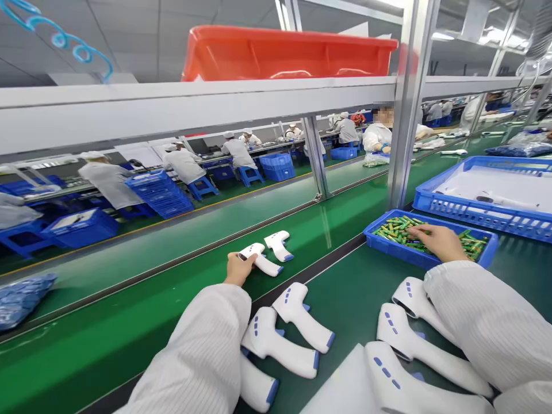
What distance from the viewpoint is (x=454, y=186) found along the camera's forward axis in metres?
0.62

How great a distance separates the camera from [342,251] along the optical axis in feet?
1.62

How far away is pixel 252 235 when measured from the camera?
65.6 cm

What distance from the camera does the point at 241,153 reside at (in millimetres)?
3731

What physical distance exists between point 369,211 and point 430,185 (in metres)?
0.27

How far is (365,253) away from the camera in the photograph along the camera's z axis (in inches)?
18.77

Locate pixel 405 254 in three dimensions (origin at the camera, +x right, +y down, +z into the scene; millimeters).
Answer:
(312, 153, 386)

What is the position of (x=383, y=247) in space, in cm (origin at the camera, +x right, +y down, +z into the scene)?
(28.6, 14.4, 43.4)

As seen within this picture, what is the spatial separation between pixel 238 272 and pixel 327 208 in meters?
0.57

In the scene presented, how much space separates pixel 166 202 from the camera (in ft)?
11.23

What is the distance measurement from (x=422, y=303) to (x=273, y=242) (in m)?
0.41

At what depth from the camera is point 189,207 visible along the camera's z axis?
370.3cm

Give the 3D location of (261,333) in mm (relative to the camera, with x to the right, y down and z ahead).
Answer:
(-25, 308, 327)

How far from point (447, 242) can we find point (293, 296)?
0.35 meters

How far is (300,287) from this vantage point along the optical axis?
1.301 ft

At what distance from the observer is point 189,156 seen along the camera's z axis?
11.020ft

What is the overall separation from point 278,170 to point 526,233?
357.6 cm
